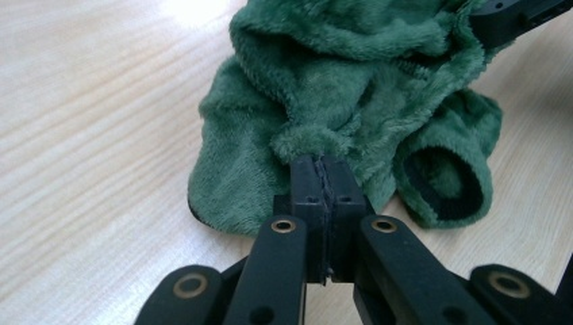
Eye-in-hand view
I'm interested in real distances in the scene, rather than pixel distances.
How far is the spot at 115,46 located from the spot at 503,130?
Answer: About 26.4 cm, straight-line.
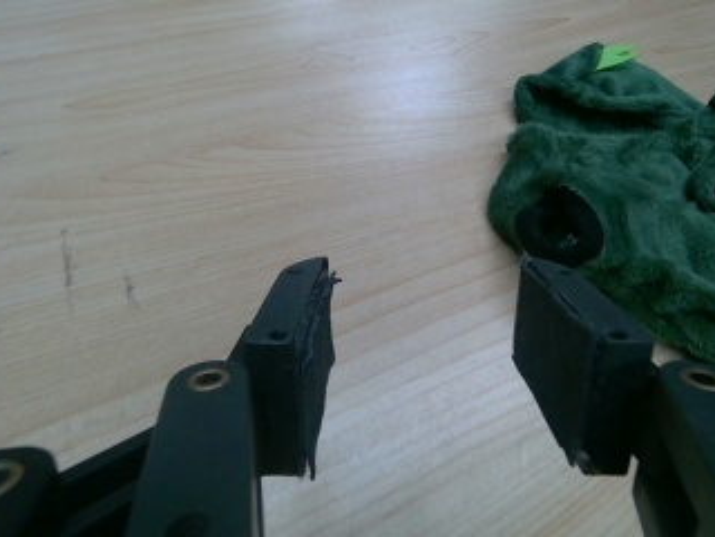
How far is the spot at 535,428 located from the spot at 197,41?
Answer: About 27.0 cm, straight-line.
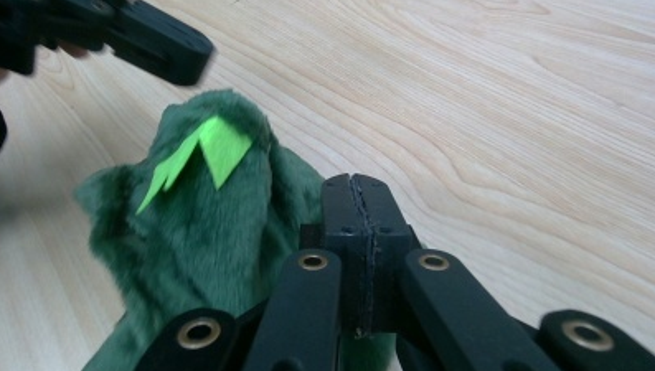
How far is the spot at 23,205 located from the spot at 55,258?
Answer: About 6.2 cm, straight-line.
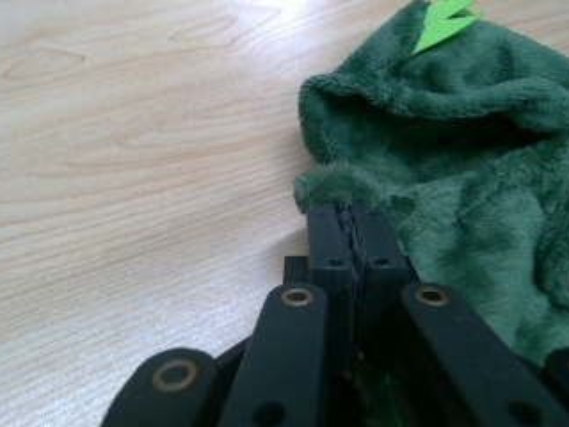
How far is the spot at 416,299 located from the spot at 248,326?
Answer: About 7.4 cm, straight-line.
